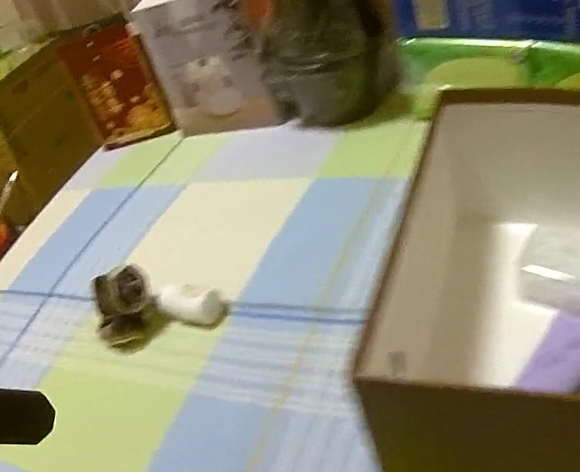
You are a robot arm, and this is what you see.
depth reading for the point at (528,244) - 14.1 inches
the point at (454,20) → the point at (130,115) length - 16.2 inches
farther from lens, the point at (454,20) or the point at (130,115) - The point at (130,115)
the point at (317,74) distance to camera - 22.1 inches
